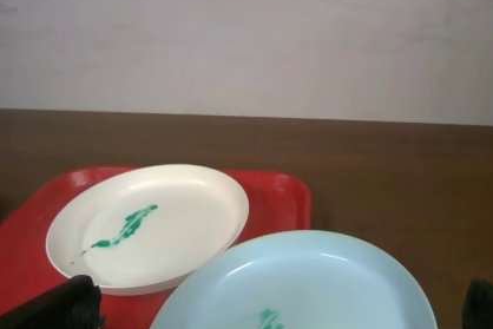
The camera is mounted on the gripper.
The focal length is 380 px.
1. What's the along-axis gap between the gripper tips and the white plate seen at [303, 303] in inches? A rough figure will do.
approx. 6 inches
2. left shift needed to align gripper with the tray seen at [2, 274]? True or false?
true
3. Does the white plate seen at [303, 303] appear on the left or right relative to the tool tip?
right
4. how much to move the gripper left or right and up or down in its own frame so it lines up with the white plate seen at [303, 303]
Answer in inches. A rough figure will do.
right by 1 inch / down by 6 inches
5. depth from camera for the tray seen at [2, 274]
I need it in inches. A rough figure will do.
approx. 13 inches
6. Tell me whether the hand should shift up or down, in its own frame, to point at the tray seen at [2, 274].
down
